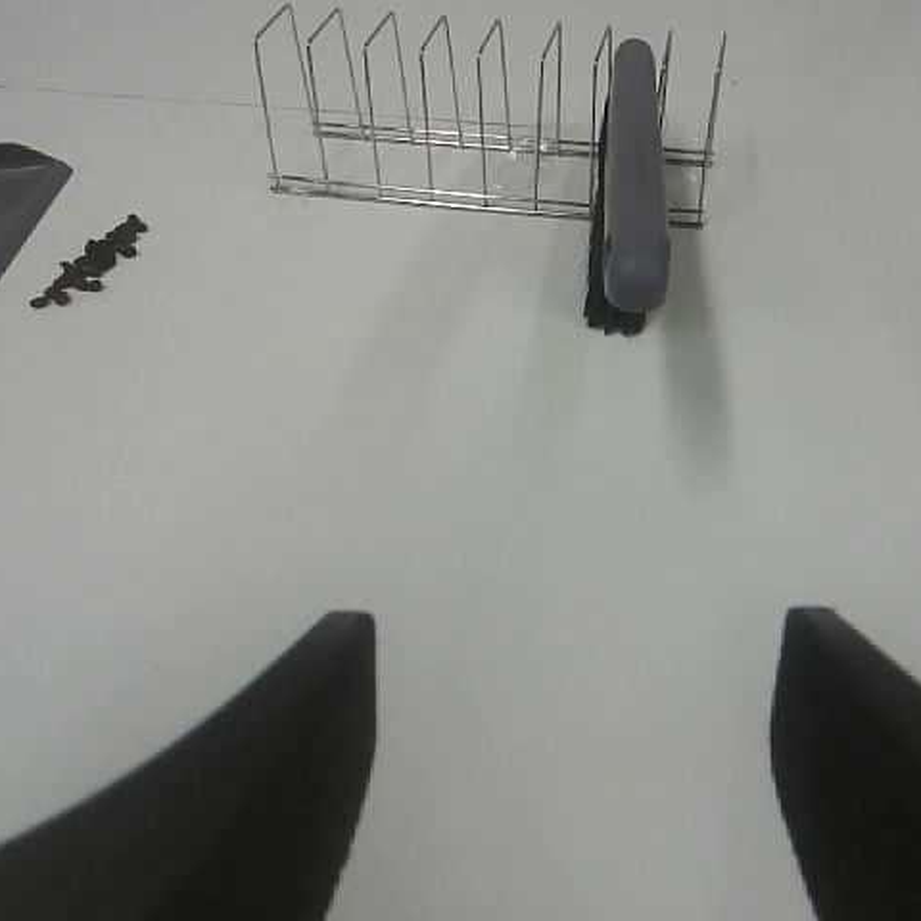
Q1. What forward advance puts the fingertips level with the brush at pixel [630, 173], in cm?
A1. 34.7

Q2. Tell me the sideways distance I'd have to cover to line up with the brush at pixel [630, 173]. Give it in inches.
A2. 1.3 to the right

